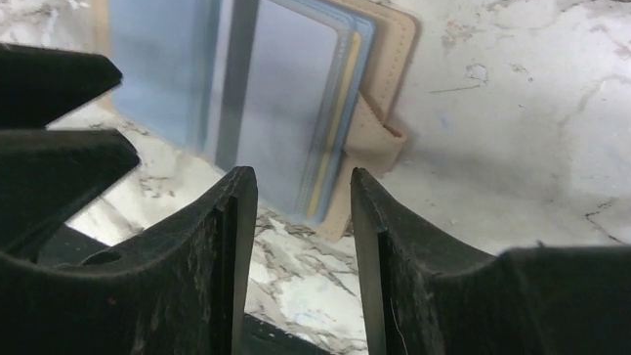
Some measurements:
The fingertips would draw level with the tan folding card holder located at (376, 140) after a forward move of 1.8 cm.
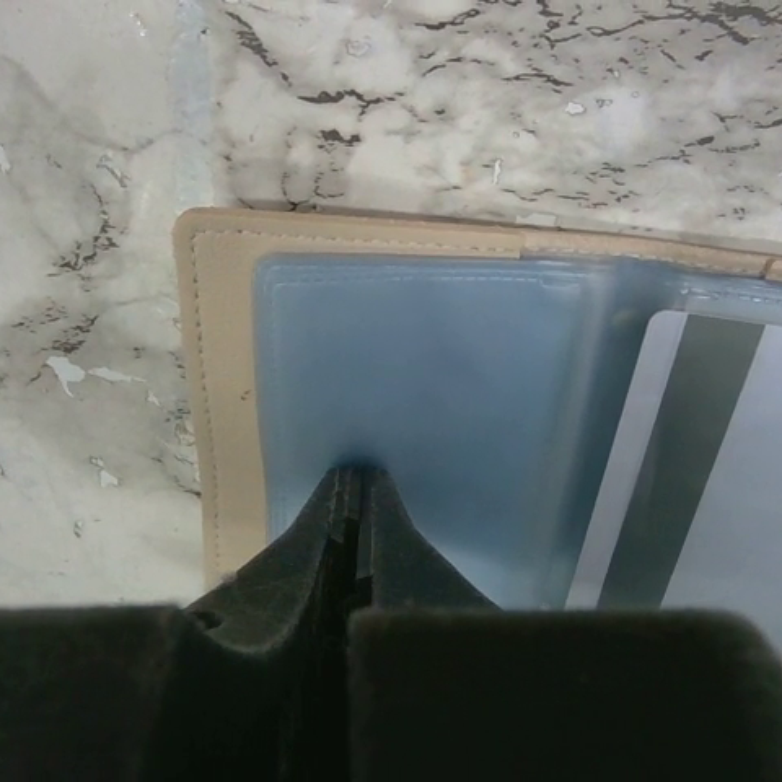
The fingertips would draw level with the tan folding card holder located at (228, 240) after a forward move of 2.6 cm.
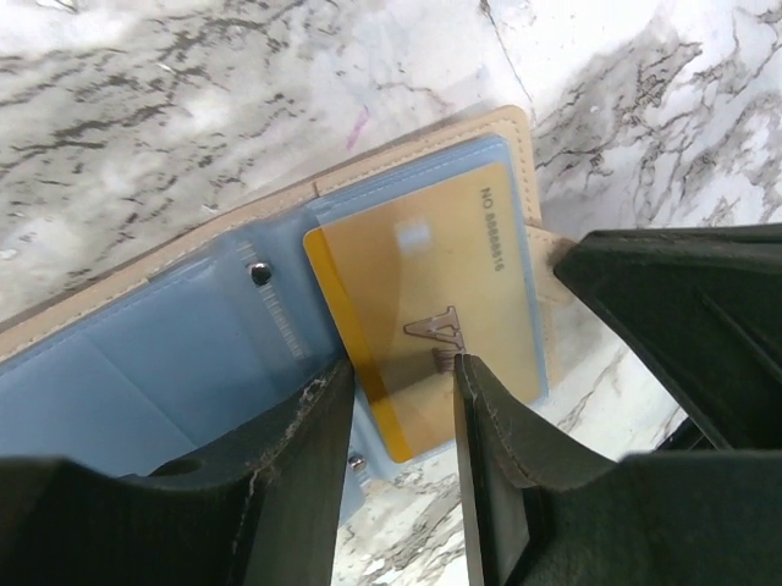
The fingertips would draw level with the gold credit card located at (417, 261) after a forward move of 1.9 cm.
